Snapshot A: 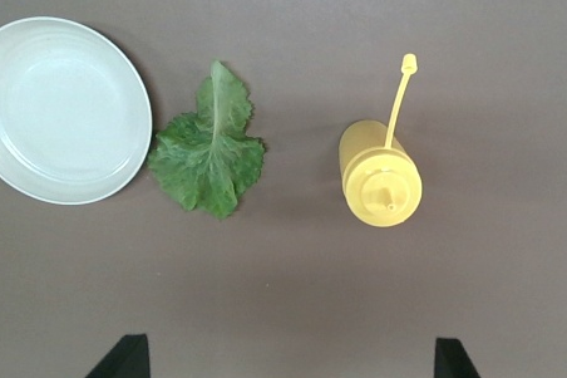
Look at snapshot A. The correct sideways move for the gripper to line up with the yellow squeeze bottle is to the right.
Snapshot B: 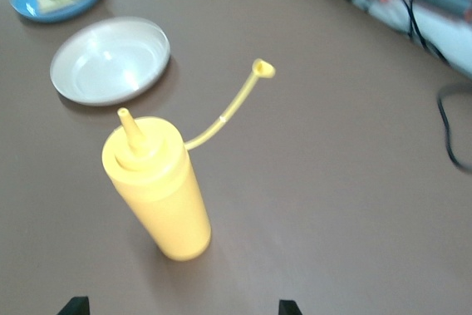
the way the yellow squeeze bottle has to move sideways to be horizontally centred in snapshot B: right.
